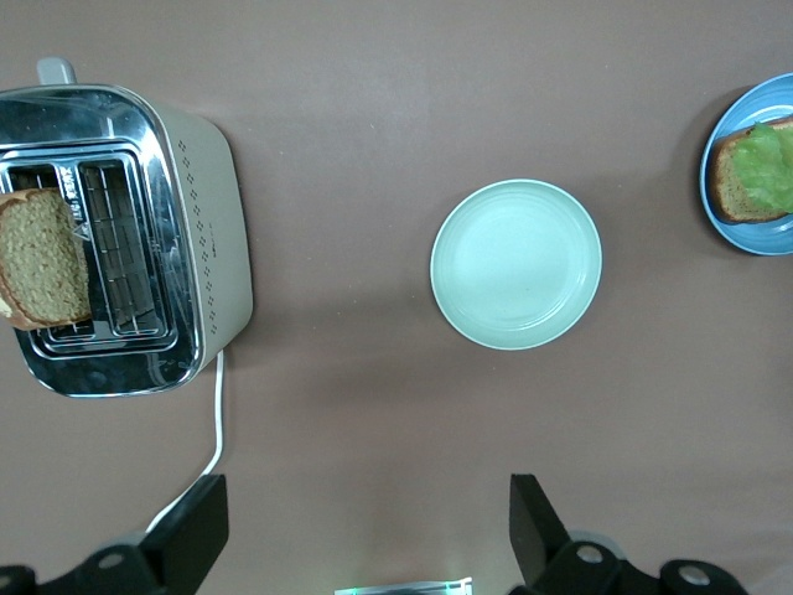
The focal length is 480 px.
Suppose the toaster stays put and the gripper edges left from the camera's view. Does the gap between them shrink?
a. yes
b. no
a
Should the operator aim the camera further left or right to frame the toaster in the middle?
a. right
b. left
b
